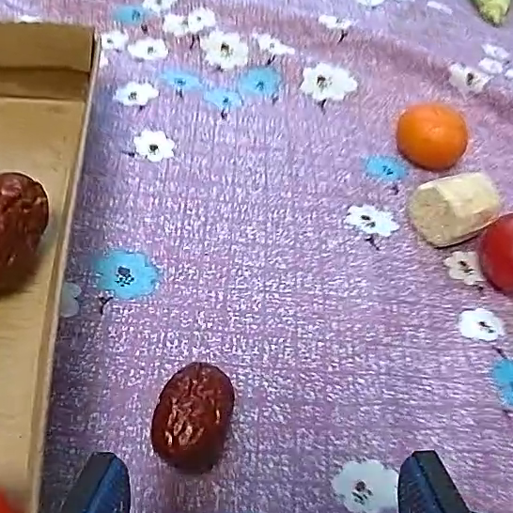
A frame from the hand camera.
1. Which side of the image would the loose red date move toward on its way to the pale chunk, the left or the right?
right
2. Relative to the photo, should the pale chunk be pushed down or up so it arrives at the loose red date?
down
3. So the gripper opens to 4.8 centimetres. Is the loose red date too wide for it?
no
